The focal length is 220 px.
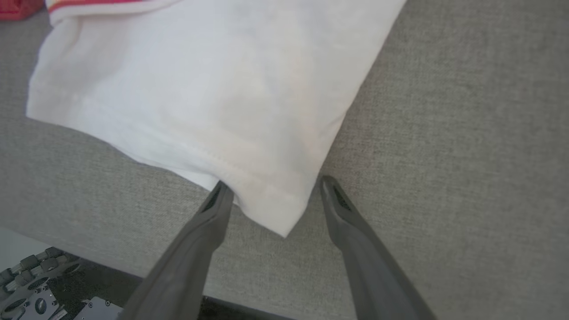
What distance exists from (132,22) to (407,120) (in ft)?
0.404

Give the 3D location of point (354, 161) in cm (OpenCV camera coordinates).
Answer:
(2.9, 0.1, 9.0)

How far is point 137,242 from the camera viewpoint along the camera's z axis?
0.115 metres

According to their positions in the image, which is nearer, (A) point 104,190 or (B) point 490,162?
(B) point 490,162

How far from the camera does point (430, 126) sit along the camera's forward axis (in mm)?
84

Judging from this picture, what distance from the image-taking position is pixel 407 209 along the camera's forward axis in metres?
0.089

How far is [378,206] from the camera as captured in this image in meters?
0.092

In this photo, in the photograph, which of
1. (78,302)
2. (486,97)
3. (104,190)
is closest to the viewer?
(486,97)

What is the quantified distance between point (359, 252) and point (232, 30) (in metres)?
0.094

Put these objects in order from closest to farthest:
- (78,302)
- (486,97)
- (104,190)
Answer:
(486,97) < (104,190) < (78,302)

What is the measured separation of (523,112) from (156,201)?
0.162 meters

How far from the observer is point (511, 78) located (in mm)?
80

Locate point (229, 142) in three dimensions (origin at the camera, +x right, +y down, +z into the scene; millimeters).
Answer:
(-23, -6, 91)

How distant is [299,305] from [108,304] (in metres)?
0.353

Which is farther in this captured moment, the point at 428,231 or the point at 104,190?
the point at 104,190

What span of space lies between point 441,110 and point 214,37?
0.095 m

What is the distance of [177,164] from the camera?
0.317ft

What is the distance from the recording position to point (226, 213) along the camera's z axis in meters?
0.087

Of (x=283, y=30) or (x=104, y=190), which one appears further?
(x=104, y=190)

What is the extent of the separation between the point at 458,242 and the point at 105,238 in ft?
0.580

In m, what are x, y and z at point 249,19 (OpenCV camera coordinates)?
(-0.014, -0.055, 0.086)

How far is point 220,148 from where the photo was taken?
0.092m

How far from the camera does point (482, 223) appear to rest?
3.37 inches
